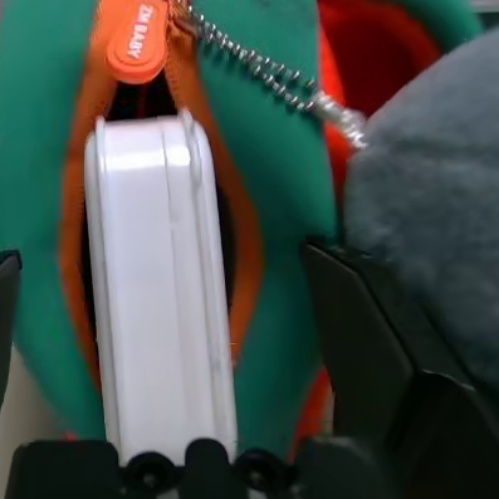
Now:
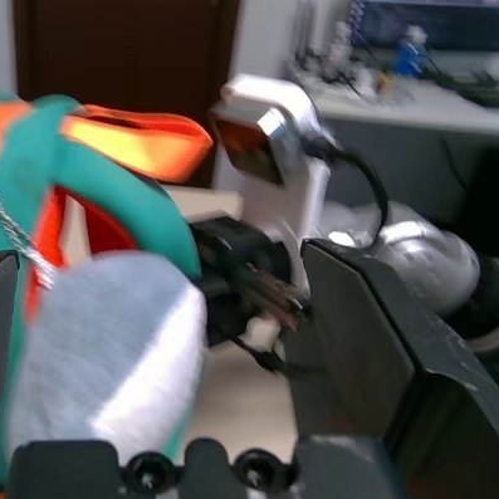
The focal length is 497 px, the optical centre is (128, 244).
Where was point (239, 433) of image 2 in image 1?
hidden
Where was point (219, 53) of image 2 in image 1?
out of view
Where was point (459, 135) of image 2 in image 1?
out of view
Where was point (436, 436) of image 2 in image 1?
on the gripper
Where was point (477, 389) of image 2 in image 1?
on the gripper
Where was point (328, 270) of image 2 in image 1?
on the gripper
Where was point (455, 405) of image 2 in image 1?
on the gripper
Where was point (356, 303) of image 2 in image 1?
on the gripper
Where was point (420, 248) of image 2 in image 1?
out of view
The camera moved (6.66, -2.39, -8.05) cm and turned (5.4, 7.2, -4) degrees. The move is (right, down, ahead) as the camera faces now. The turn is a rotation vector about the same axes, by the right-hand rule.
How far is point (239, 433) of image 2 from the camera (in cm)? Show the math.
Same point in image 1: hidden, so can't triangulate
Depth ~ 38.5 cm
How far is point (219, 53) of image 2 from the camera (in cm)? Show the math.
Same point in image 1: out of view, so can't triangulate
Depth ~ 235.9 cm
